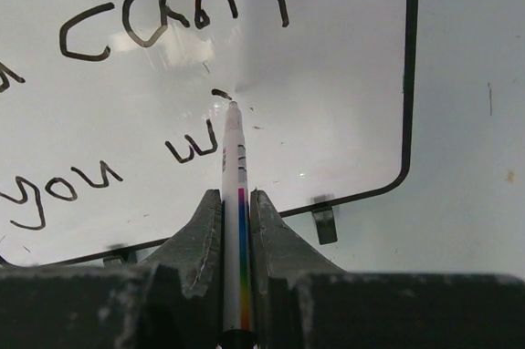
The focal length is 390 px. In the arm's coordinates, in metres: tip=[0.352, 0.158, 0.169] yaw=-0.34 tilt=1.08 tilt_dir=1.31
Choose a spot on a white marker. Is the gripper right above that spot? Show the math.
White marker: at (231, 162)
Where the gripper would land: (239, 198)
Offset right in the image ≈ -0.004 m
Offset up in the image ≈ 0.014 m
Image right, in the arm's axes = (cos(yaw), sin(yaw)) = (cos(-0.34), sin(-0.34)) = (0.943, -0.333)
Image up, in the arm's axes = (-sin(yaw), cos(yaw)) = (0.333, 0.943)
Move = offset right · image right + offset up · image up = -0.004 · (0.943, -0.333) + 0.014 · (0.333, 0.943) = (0.001, 0.015) m
Goal = tip + move = (0.352, 0.158) + (0.001, 0.015) = (0.353, 0.173) m
Distance to move = √(0.001² + 0.015²) = 0.015 m
Lined up (within 0.02 m)? 0.015 < 0.02, so yes
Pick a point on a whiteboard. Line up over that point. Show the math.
Whiteboard: at (326, 116)
Where the gripper would land: (239, 198)
Offset right in the image ≈ 0.038 m
Offset up in the image ≈ 0.053 m
Image right, in the arm's axes = (cos(yaw), sin(yaw)) = (cos(-0.34), sin(-0.34)) = (0.943, -0.333)
Image up, in the arm's axes = (-sin(yaw), cos(yaw)) = (0.333, 0.943)
Move = offset right · image right + offset up · image up = 0.038 · (0.943, -0.333) + 0.053 · (0.333, 0.943) = (0.053, 0.037) m
Goal = tip + move = (0.352, 0.158) + (0.053, 0.037) = (0.405, 0.195) m
Distance to move = √(0.053² + 0.037²) = 0.065 m
Lined up before the move (within 0.02 m)? 0.065 ≥ 0.02, so no
